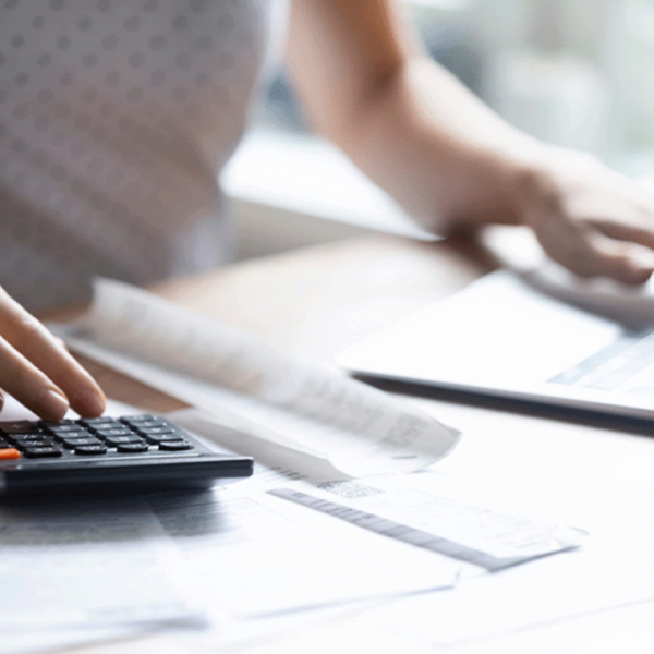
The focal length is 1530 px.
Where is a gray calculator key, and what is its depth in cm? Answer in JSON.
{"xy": [162, 437], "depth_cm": 63.3}
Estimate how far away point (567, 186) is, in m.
1.002
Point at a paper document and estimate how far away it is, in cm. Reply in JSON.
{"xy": [258, 385], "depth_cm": 78.1}
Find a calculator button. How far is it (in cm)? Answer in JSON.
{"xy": [28, 438], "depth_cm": 61.8}
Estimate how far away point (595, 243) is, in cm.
94.5
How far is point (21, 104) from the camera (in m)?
0.965
